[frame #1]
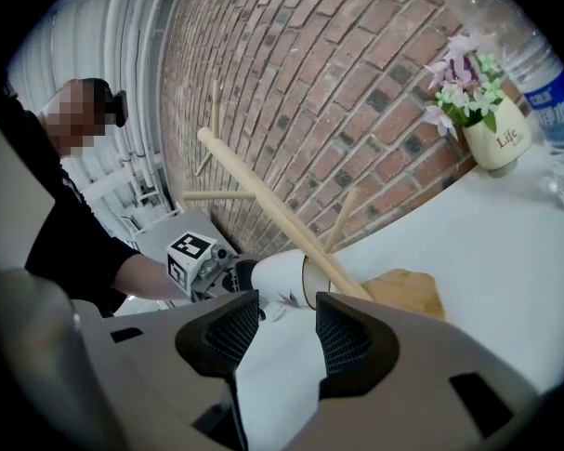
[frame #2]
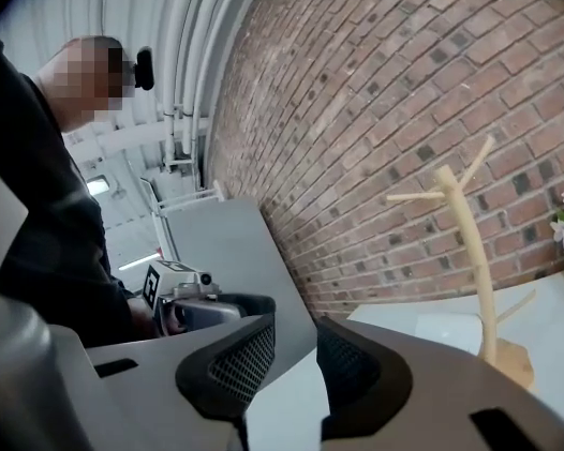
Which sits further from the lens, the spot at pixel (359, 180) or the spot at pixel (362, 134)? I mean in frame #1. The spot at pixel (359, 180).
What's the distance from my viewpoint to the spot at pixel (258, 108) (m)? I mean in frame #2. 0.811 meters.
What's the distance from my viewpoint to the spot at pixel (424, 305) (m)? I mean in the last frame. 0.360 meters.
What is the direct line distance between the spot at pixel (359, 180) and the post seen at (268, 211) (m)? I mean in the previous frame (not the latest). 0.288 meters.
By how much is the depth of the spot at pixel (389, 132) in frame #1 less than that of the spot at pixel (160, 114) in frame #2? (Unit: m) 1.151 meters.
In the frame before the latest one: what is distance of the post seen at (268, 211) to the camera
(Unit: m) 0.143 meters.
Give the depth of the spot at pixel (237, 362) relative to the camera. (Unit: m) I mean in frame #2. 0.070 meters.
